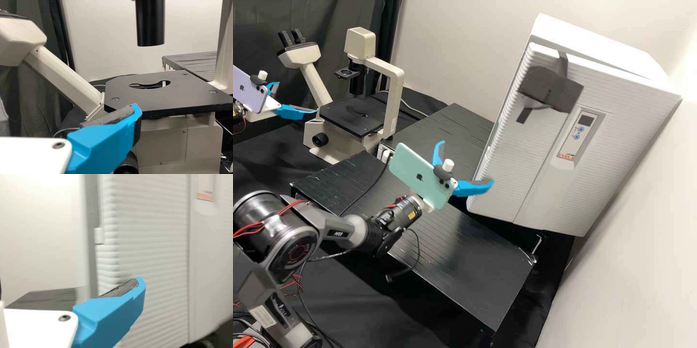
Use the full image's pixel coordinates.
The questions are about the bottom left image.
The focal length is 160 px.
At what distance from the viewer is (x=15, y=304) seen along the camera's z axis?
0.642 m

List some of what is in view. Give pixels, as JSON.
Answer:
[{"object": "door", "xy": [153, 254]}]
